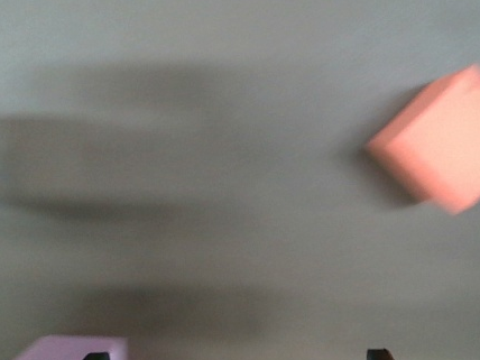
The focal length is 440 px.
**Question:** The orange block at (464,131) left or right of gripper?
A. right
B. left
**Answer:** A

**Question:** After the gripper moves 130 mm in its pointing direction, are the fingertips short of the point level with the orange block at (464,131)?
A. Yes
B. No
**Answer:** B

